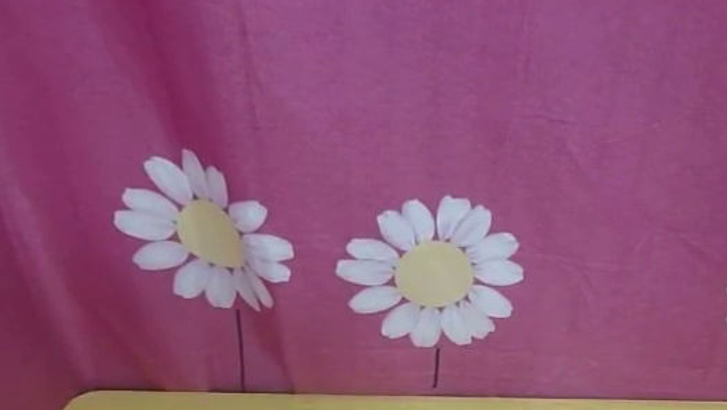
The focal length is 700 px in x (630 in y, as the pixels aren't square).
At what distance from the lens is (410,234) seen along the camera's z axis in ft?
2.29

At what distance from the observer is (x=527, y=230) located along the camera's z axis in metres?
0.68

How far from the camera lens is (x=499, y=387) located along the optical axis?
0.76m

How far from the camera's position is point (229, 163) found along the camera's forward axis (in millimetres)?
674

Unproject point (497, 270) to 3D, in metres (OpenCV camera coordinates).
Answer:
(0.133, 0.071, 0.698)

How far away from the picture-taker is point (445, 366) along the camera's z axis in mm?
757

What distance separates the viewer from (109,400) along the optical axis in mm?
803

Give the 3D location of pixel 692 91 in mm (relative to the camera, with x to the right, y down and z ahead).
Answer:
(286, -114, 592)

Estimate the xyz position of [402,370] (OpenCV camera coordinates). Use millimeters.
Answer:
(40, 200, 762)

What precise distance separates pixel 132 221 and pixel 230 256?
0.10m

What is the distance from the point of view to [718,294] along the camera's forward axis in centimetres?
66.4

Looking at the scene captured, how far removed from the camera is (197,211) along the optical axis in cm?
74.3

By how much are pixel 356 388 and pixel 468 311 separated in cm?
16.5

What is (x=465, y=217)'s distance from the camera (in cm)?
69.0
